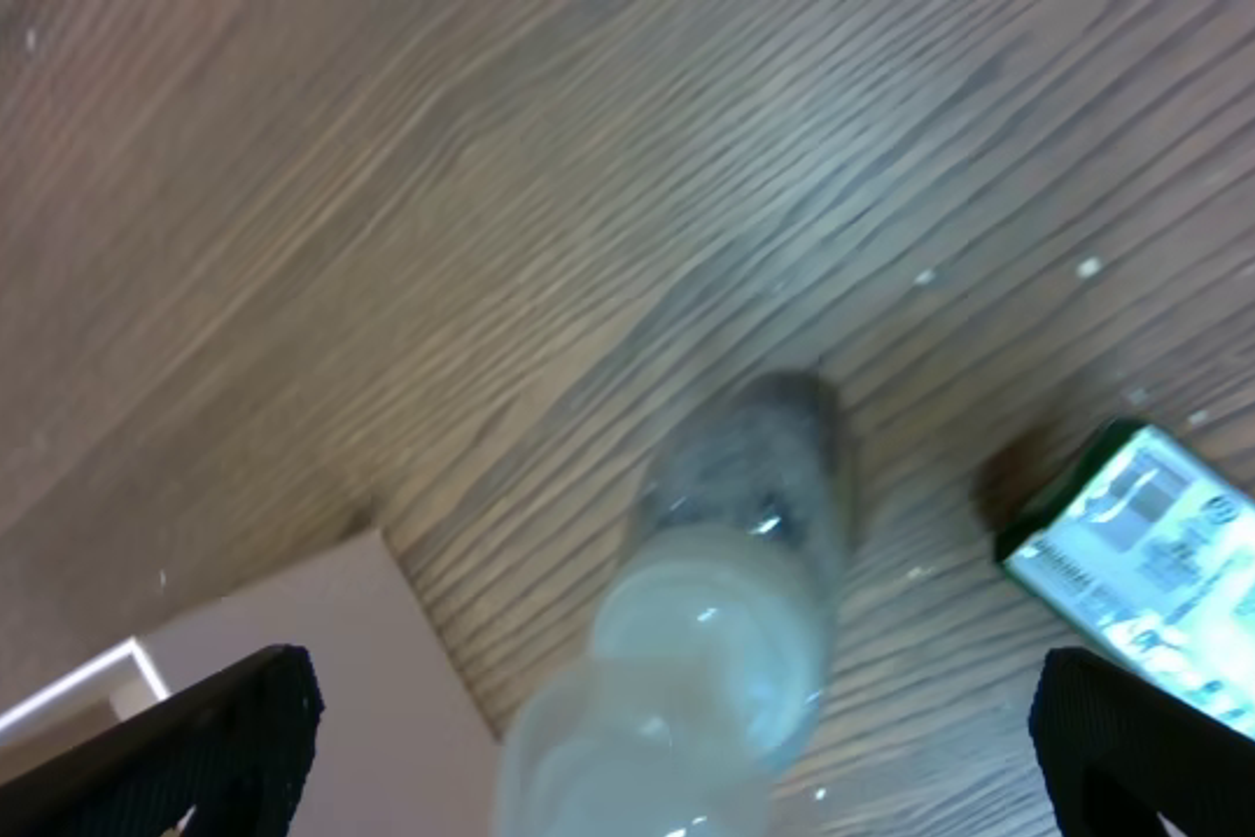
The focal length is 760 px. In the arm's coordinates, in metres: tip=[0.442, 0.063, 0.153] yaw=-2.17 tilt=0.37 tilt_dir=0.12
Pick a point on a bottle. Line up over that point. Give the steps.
Bottle: pixel (656, 737)
Going straight down, the gripper lands at: (692, 635)
Error right in the picture ≈ -0.001 m
Error up in the picture ≈ -0.008 m
Picture right, in the arm's axes = (cos(yaw), sin(yaw)) = (cos(-2.17), sin(-2.17)) = (-0.564, -0.826)
Picture up, in the arm's axes = (-sin(yaw), cos(yaw)) = (0.826, -0.564)
Move = error right × picture right + error up × picture up = -0.001 × (-0.564, -0.826) + (-0.008) × (0.826, -0.564) = (-0.006, 0.005) m
Goal = tip + move = (0.442, 0.063) + (-0.006, 0.005) = (0.436, 0.068) m
Distance to move = √((-0.006)² + 0.005²) = 0.008 m
Lined up before moving (within 0.02 m)? 0.008 < 0.02, so yes
